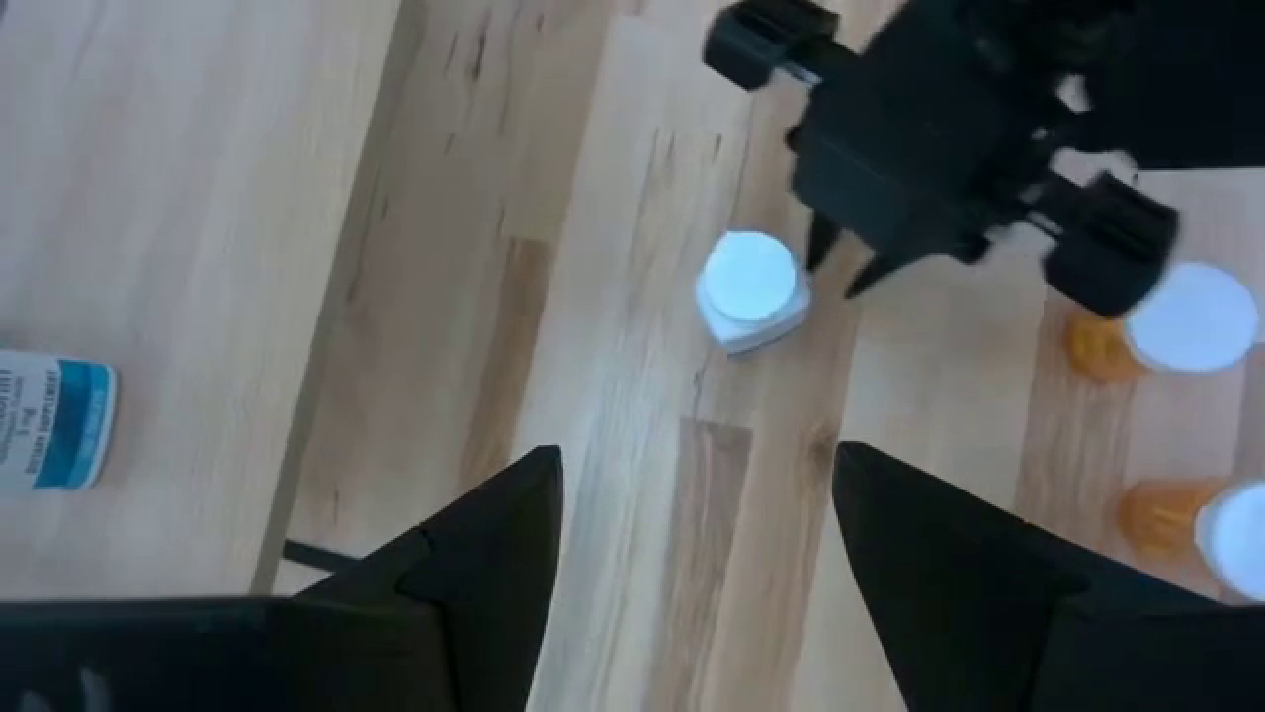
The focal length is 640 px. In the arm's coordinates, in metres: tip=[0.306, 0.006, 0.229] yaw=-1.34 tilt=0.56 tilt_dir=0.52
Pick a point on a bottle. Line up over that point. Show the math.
Bottle: at (60, 392)
Where the gripper would land: (738, 480)
Gap right in the image ≈ -0.231 m
Gap up in the image ≈ 0.030 m
Image right, in the arm's axes = (cos(yaw), sin(yaw)) = (cos(-1.34), sin(-1.34)) = (0.229, -0.973)
Image up, in the arm's axes = (-sin(yaw), cos(yaw)) = (0.973, 0.229)
Move = gap right × image right + gap up × image up = -0.231 × (0.229, -0.973) + 0.030 × (0.973, 0.229) = (-0.024, 0.232) m
Target = tip + move = (0.306, 0.006) + (-0.024, 0.232) = (0.282, 0.238) m
Length of the move = √((-0.024)² + 0.232²) = 0.233 m
Lined up to begin with (within 0.02 m)? 0.233 ≥ 0.02, so no
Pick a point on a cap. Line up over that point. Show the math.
Cap: at (1192, 323)
Where the gripper would land: (738, 480)
Gap right in the image ≈ 0.183 m
Gap up in the image ≈ 0.061 m
Image right, in the arm's axes = (cos(yaw), sin(yaw)) = (cos(-1.34), sin(-1.34)) = (0.229, -0.973)
Image up, in the arm's axes = (-sin(yaw), cos(yaw)) = (0.973, 0.229)
Move = gap right × image right + gap up × image up = 0.183 × (0.229, -0.973) + 0.061 × (0.973, 0.229) = (0.101, -0.164) m
Target = tip + move = (0.306, 0.006) + (0.101, -0.164) = (0.407, -0.158) m
Length of the move = √(0.101² + (-0.164)²) = 0.193 m
Lined up to begin with (within 0.02 m)? 0.193 ≥ 0.02, so no
